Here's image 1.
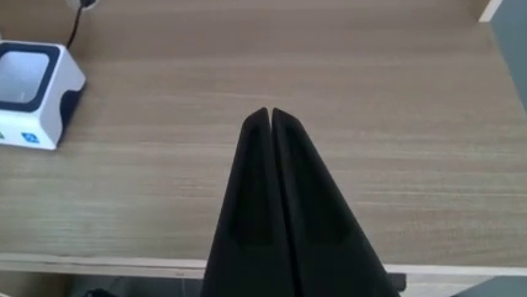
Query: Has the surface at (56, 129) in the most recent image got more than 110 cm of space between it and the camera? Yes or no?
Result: no
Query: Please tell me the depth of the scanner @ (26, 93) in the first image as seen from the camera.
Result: around 43.1 cm
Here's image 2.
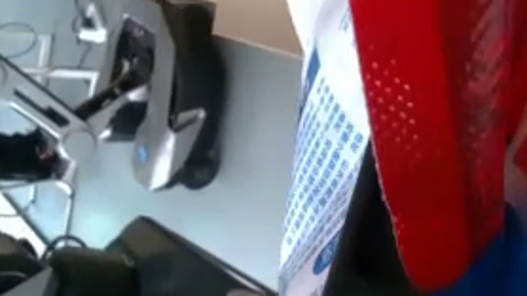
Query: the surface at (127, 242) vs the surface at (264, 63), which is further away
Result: the surface at (264, 63)
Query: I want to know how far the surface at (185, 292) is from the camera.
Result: around 61.0 cm
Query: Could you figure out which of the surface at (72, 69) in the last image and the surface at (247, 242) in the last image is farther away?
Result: the surface at (72, 69) in the last image
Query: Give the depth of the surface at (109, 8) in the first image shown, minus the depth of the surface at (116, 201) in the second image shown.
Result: -218.3 cm
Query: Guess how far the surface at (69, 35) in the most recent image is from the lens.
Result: around 277.1 cm
